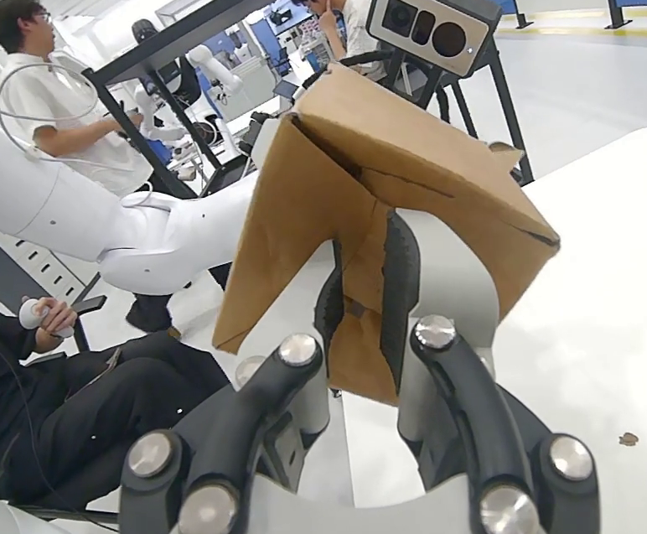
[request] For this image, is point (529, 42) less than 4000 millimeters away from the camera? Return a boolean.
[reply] true
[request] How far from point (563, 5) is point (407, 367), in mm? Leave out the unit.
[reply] 2744
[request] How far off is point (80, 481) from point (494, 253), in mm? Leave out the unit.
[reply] 1066
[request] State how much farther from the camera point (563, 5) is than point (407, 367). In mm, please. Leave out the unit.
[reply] 1874
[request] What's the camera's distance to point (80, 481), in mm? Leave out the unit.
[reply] 934
